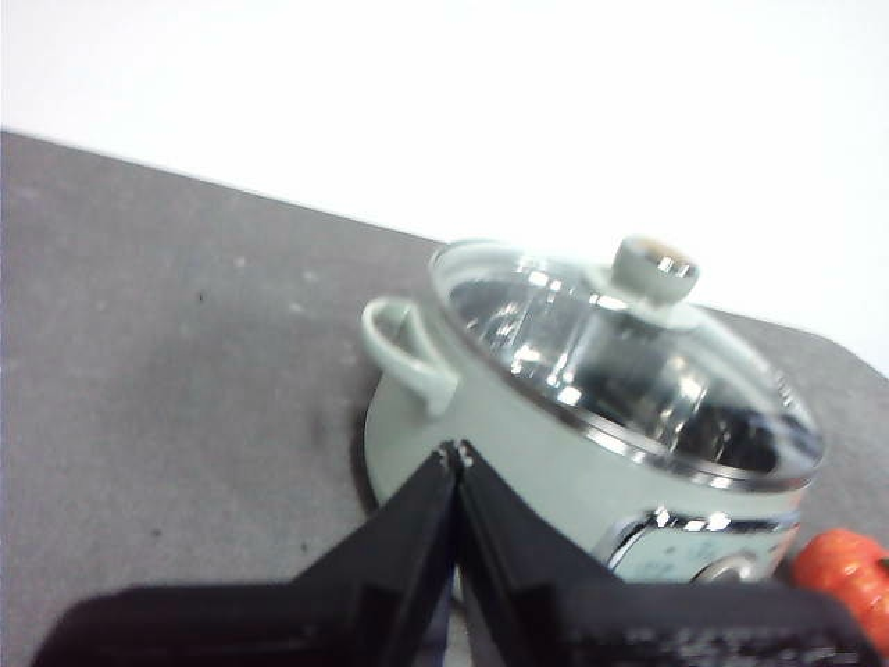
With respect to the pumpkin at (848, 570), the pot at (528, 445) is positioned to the left in the frame.
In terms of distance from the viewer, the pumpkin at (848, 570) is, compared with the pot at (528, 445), farther.
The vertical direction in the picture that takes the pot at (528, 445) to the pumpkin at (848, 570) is down.
